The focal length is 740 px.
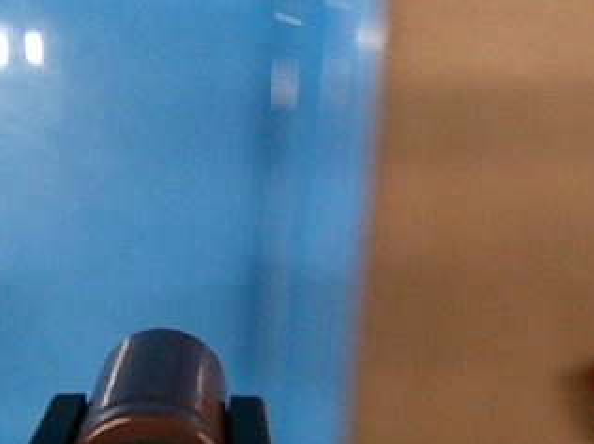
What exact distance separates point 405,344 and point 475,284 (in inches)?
1.42

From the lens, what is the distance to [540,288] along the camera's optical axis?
0.997ft

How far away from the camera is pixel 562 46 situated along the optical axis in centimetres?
28.7

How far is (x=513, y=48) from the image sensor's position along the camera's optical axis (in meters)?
0.283

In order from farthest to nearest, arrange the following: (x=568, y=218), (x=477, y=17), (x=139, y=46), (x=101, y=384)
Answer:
(x=568, y=218), (x=477, y=17), (x=139, y=46), (x=101, y=384)

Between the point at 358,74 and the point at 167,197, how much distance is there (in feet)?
0.270

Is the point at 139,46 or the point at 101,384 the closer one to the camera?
the point at 101,384

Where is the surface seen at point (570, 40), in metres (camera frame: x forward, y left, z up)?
(0.287, -0.102, 0.069)

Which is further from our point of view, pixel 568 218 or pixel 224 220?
pixel 568 218

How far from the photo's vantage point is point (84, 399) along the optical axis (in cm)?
15.9

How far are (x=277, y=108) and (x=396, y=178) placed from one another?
0.053 metres

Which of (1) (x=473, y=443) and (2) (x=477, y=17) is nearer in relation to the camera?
(2) (x=477, y=17)

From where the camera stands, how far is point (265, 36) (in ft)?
0.868

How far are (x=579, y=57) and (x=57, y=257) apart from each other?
0.210m

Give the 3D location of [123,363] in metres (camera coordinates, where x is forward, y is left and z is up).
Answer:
(0.149, 0.036, -0.029)

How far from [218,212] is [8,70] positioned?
0.092 meters

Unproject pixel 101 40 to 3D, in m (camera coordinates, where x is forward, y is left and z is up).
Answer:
(0.254, 0.070, 0.065)

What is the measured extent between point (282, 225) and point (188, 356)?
0.407 ft

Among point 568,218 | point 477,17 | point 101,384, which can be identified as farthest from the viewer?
point 568,218

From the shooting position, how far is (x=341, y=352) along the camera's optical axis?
0.870 ft

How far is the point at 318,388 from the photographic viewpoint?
10.49 inches

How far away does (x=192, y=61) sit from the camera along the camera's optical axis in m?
0.261

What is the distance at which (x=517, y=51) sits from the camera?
0.284 m
